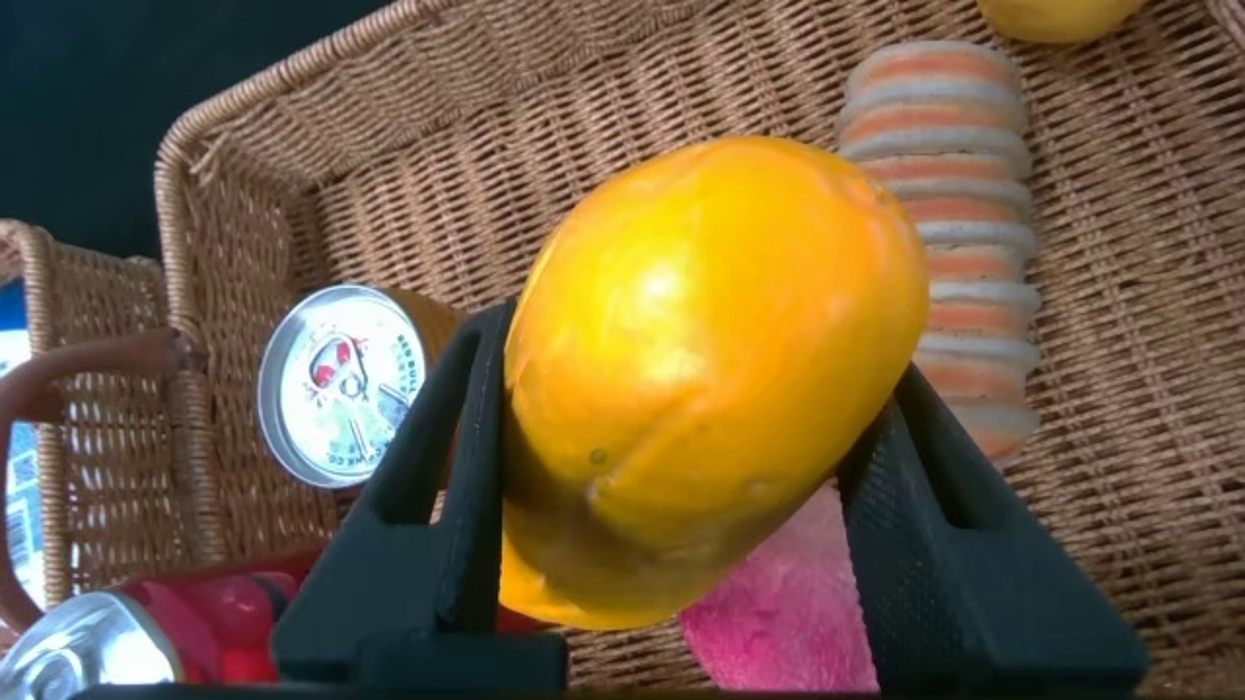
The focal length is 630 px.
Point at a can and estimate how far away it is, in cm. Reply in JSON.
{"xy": [360, 339], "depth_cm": 18.5}
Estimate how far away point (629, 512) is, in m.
0.10
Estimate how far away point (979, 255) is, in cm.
18.8
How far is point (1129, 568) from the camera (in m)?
0.20
